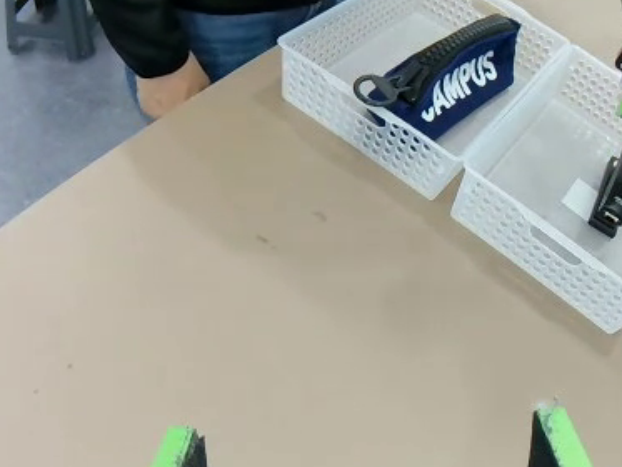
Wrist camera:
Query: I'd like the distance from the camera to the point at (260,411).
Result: The camera is 42.8 centimeters from the point at (260,411).
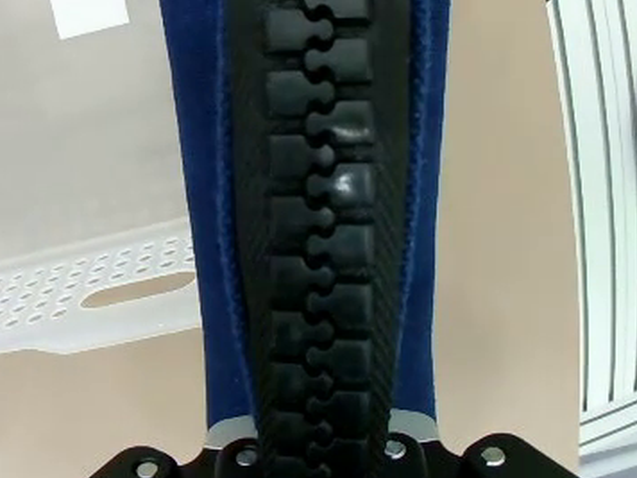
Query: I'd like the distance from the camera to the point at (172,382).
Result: The camera is 35.7 centimeters from the point at (172,382).
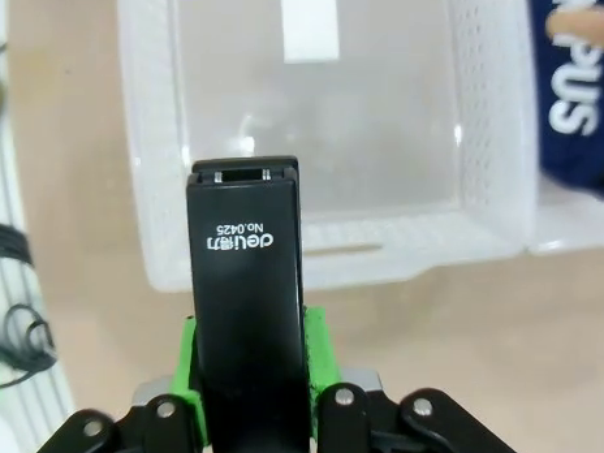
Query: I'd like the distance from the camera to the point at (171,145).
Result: The camera is 27.8 centimeters from the point at (171,145).
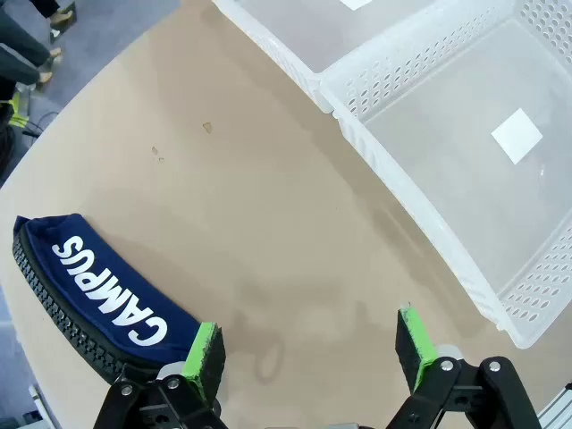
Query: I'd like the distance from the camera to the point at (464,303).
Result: The camera is 22.2 centimeters from the point at (464,303).
